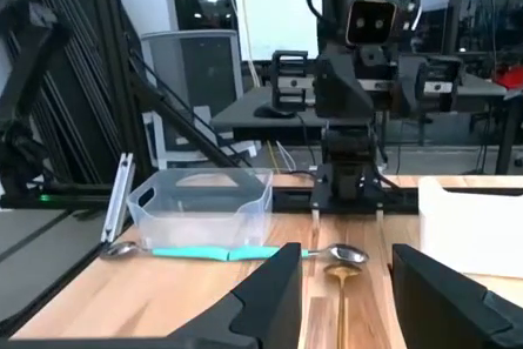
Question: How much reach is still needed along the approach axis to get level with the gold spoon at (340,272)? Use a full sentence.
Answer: In the gripper's forward direction, the gap from the tips to the gold spoon at (340,272) measures 33.4 centimetres.

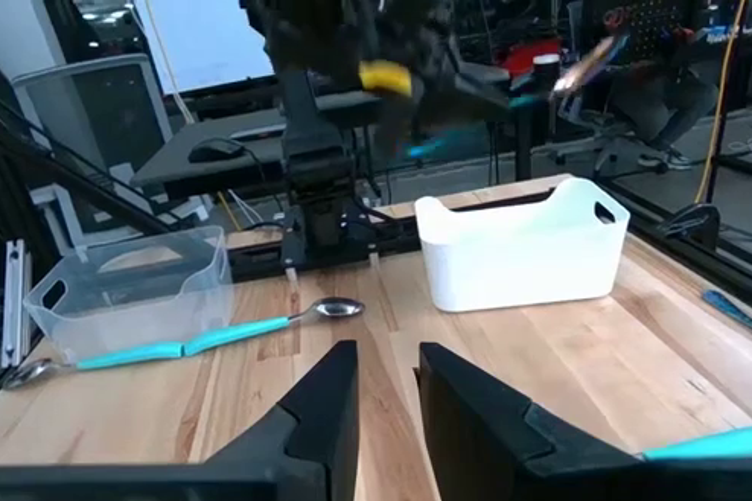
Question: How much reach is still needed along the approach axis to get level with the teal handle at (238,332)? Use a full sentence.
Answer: In the gripper's forward direction, the gap from the tips to the teal handle at (238,332) measures 36.2 centimetres.

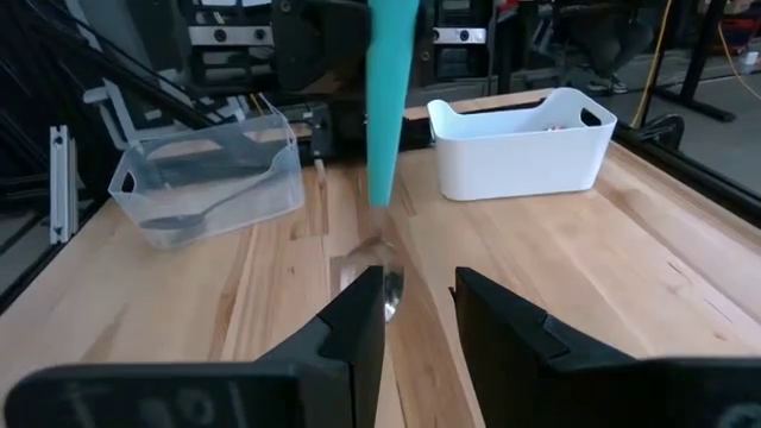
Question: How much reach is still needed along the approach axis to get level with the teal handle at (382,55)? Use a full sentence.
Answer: In the gripper's forward direction, the gap from the tips to the teal handle at (382,55) measures 6.7 centimetres.

